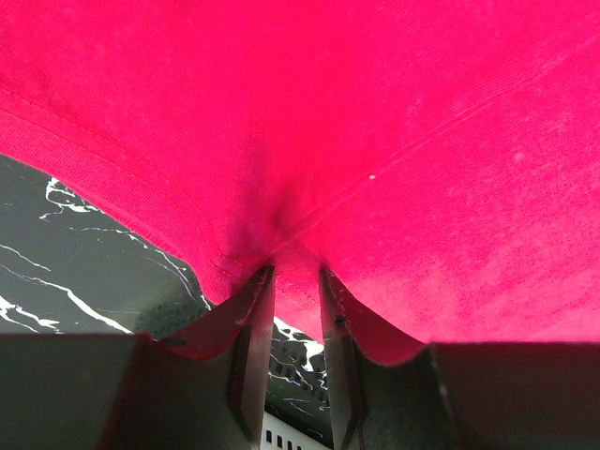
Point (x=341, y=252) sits 146 millimetres from the camera.
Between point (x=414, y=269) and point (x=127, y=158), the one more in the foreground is point (x=127, y=158).
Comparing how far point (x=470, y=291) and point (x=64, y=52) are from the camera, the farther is point (x=470, y=291).
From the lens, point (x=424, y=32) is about 93 millimetres away.
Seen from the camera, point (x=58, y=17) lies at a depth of 94 millimetres.
